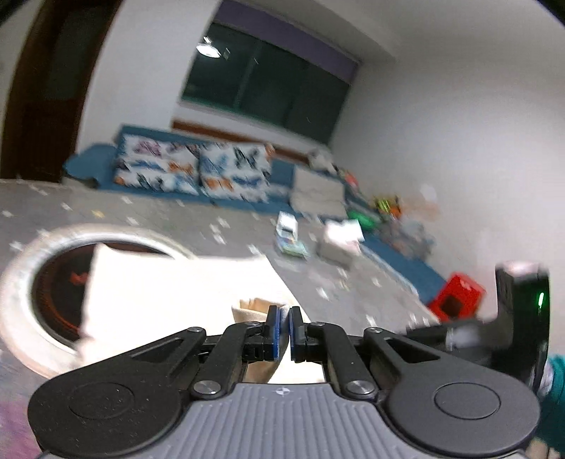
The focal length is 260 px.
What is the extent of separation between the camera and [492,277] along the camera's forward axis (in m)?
1.567

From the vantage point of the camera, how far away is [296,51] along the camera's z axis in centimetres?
245.8

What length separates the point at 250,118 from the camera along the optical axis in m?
2.574

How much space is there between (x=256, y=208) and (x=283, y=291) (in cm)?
159.6

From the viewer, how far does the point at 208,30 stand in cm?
196.0

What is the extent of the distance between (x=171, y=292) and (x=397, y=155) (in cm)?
269.0

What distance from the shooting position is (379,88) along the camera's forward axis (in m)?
2.610

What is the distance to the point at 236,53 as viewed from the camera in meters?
2.255

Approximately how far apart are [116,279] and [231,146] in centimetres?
187.2

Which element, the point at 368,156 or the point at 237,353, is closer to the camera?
the point at 237,353

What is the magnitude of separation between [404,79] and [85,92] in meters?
3.139

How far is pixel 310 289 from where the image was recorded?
0.446 m

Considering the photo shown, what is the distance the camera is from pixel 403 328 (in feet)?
1.382

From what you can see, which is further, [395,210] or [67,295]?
[395,210]

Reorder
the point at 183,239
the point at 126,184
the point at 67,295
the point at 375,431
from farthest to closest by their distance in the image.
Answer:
the point at 126,184
the point at 183,239
the point at 67,295
the point at 375,431

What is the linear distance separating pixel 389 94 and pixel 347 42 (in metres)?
0.843

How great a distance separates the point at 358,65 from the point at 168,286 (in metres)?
3.799

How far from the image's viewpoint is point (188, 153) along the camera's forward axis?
1.799m

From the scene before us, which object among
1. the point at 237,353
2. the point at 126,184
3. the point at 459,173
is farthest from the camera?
the point at 459,173

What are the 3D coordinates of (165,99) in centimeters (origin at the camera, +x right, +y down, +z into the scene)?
(-95.1, -119.3, 169.7)

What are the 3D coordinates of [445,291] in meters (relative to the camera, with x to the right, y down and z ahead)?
(1.151, 0.309, 1.606)

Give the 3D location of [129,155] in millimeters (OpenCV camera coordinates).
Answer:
(-1092, -649, 1531)

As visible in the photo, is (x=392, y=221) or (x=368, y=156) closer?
(x=392, y=221)
